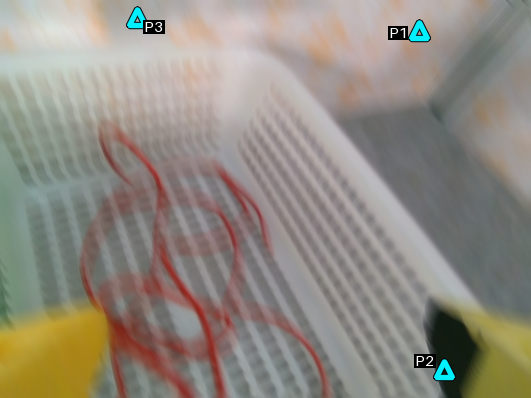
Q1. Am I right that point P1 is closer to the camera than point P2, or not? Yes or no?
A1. No.

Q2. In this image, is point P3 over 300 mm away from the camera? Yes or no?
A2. No.

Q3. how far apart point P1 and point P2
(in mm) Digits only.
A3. 411

